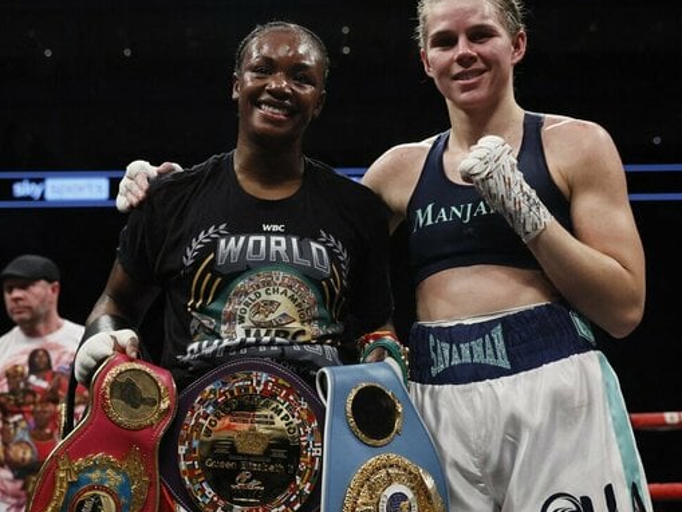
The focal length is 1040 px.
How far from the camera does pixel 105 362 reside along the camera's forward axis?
1.47m

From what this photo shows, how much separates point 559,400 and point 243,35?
16.3 feet

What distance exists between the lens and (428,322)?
1722mm

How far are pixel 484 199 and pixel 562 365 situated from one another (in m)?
0.29

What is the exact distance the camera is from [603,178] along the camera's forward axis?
5.42 feet

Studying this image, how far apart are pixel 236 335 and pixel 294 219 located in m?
0.20

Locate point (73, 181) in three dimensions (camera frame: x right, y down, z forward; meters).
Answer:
(-1.42, -0.39, 5.52)

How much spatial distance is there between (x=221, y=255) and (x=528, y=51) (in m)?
4.75

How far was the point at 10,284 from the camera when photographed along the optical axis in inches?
141

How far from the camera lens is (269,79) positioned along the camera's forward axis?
5.22 ft

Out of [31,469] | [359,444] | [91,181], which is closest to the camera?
[359,444]

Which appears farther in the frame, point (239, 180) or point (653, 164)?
point (653, 164)

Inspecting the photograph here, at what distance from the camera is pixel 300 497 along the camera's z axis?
58.3 inches

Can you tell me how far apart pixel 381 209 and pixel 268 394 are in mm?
392

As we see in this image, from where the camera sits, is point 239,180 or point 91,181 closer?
point 239,180

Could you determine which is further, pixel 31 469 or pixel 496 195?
pixel 31 469

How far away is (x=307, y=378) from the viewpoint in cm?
153

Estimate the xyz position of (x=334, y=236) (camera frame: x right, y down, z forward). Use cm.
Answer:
(-1, -3, 159)

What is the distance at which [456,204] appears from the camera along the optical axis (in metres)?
1.70

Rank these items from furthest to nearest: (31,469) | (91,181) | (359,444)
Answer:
(91,181), (31,469), (359,444)

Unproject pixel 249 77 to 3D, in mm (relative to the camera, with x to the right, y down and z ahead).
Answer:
(-141, -277, 1610)

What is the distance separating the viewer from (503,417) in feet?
5.21

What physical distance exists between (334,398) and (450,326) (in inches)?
12.3
